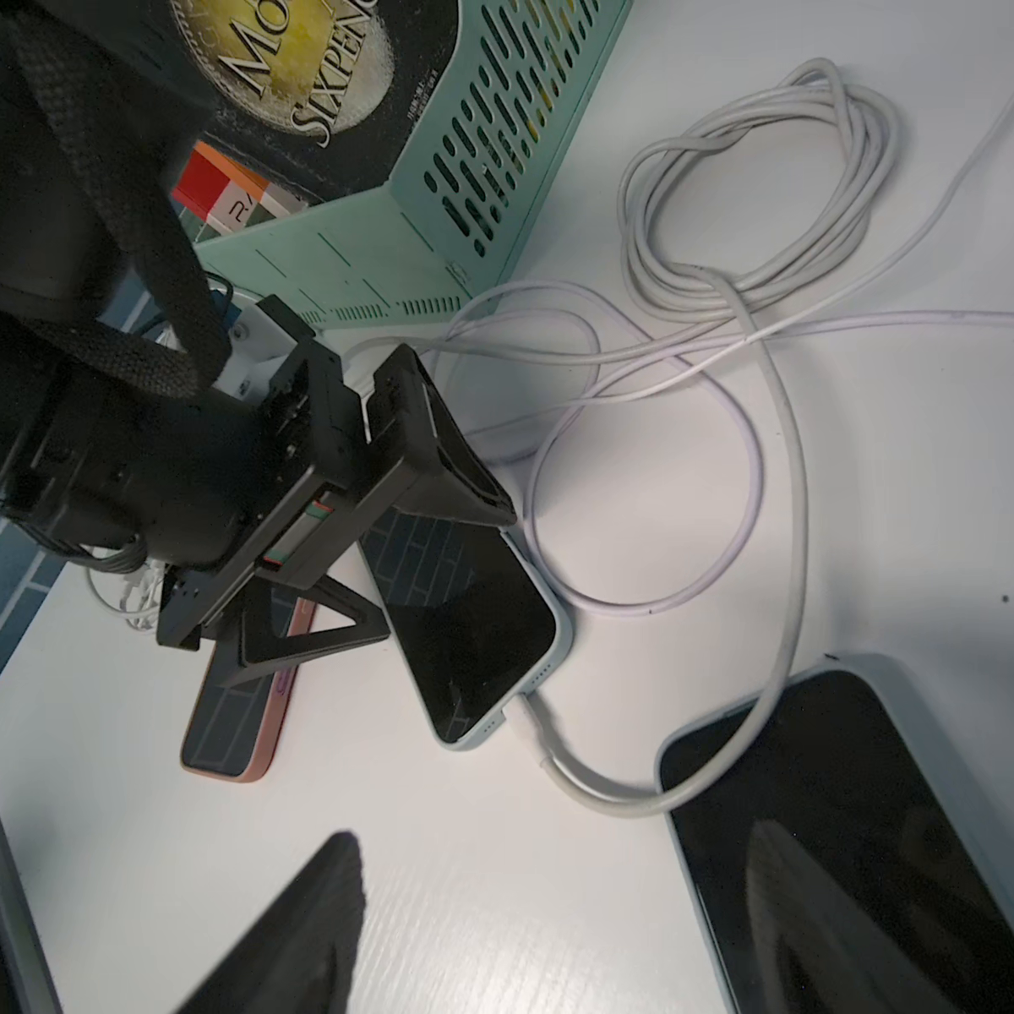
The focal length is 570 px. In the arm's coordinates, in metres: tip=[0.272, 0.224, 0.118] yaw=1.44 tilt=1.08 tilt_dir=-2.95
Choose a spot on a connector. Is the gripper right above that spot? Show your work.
Connector: pixel (525, 714)
Going straight down, the gripper lands at: (708, 863)
Gap right in the image ~ -0.067 m
Gap up in the image ~ 0.048 m
Image right, in the arm's axes = (cos(yaw), sin(yaw)) = (cos(1.44), sin(1.44)) = (0.130, 0.991)
Image up, in the arm's axes = (-sin(yaw), cos(yaw)) = (-0.991, 0.130)
Move = gap right * image right + gap up * image up = -0.067 * (0.130, 0.991) + 0.048 * (-0.991, 0.130) = (-0.056, -0.060) m
Target = tip + move = (0.272, 0.224) + (-0.056, -0.060) = (0.216, 0.164) m
Distance to move = sqrt((-0.056)**2 + (-0.060)**2) = 0.082 m
Lined up (within 0.02 m)? 0.082 >= 0.02, so no
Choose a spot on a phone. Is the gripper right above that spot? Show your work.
Phone: pixel (468, 632)
Going straight down, the gripper lands at: (708, 863)
Gap right in the image ~ -0.095 m
Gap up in the image ~ 0.083 m
Image right, in the arm's axes = (cos(yaw), sin(yaw)) = (cos(1.44), sin(1.44)) = (0.130, 0.991)
Image up, in the arm's axes = (-sin(yaw), cos(yaw)) = (-0.991, 0.130)
Move = gap right * image right + gap up * image up = -0.095 * (0.130, 0.991) + 0.083 * (-0.991, 0.130) = (-0.095, -0.083) m
Target = tip + move = (0.272, 0.224) + (-0.095, -0.083) = (0.177, 0.141) m
Distance to move = sqrt((-0.095)**2 + (-0.083)**2) = 0.126 m
Lined up (within 0.02 m)? 0.126 >= 0.02, so no
